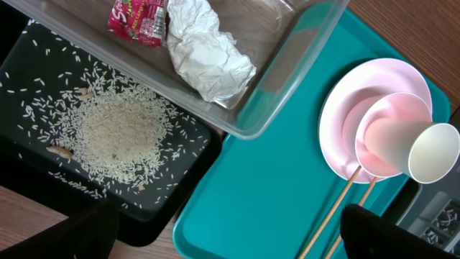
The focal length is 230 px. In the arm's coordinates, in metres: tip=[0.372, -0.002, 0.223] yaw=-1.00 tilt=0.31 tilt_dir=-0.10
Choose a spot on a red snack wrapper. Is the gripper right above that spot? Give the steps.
Red snack wrapper: at (136, 19)
Spot straight below the gripper: (197, 119)
Error right in the image ≈ -0.066 m
Error up in the image ≈ 0.117 m
Image right, in the arm's axes = (cos(yaw), sin(yaw)) = (cos(-1.00), sin(-1.00)) = (0.540, -0.841)
Image up, in the arm's axes = (-sin(yaw), cos(yaw)) = (0.841, 0.540)
Move = error right * image right + error up * image up = -0.066 * (0.540, -0.841) + 0.117 * (0.841, 0.540) = (0.063, 0.119) m
Goal = tip + move = (0.372, -0.002) + (0.063, 0.119) = (0.435, 0.117) m
Distance to move = sqrt(0.063^2 + 0.119^2) = 0.135 m
Lined up (within 0.02 m)? 0.135 >= 0.02, so no
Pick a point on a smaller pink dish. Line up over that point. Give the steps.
Smaller pink dish: at (403, 106)
Spot straight below the gripper: (197, 119)
Error right in the image ≈ 0.289 m
Error up in the image ≈ 0.017 m
Image right, in the arm's axes = (cos(yaw), sin(yaw)) = (cos(-1.00), sin(-1.00)) = (0.540, -0.841)
Image up, in the arm's axes = (-sin(yaw), cos(yaw)) = (0.841, 0.540)
Move = error right * image right + error up * image up = 0.289 * (0.540, -0.841) + 0.017 * (0.841, 0.540) = (0.170, -0.234) m
Goal = tip + move = (0.372, -0.002) + (0.170, -0.234) = (0.542, -0.236) m
Distance to move = sqrt(0.170^2 + (-0.234)^2) = 0.289 m
Lined up before moving (within 0.02 m)? 0.289 >= 0.02, so no
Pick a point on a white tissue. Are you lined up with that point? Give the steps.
White tissue: at (211, 65)
Spot straight below the gripper: (197, 119)
Error right in the image ≈ 0.014 m
Error up in the image ≈ 0.067 m
Image right, in the arm's axes = (cos(yaw), sin(yaw)) = (cos(-1.00), sin(-1.00)) = (0.540, -0.841)
Image up, in the arm's axes = (-sin(yaw), cos(yaw)) = (0.841, 0.540)
Move = error right * image right + error up * image up = 0.014 * (0.540, -0.841) + 0.067 * (0.841, 0.540) = (0.064, 0.024) m
Goal = tip + move = (0.372, -0.002) + (0.064, 0.024) = (0.436, 0.022) m
Distance to move = sqrt(0.064^2 + 0.024^2) = 0.068 m
Lined up (within 0.02 m)? 0.068 >= 0.02, so no
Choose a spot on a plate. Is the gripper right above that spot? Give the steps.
Plate: at (384, 75)
Spot straight below the gripper: (197, 119)
Error right in the image ≈ 0.262 m
Error up in the image ≈ 0.060 m
Image right, in the arm's axes = (cos(yaw), sin(yaw)) = (cos(-1.00), sin(-1.00)) = (0.540, -0.841)
Image up, in the arm's axes = (-sin(yaw), cos(yaw)) = (0.841, 0.540)
Move = error right * image right + error up * image up = 0.262 * (0.540, -0.841) + 0.060 * (0.841, 0.540) = (0.192, -0.188) m
Goal = tip + move = (0.372, -0.002) + (0.192, -0.188) = (0.564, -0.190) m
Distance to move = sqrt(0.192^2 + (-0.188)^2) = 0.269 m
Lined up (within 0.02 m)? 0.269 >= 0.02, so no
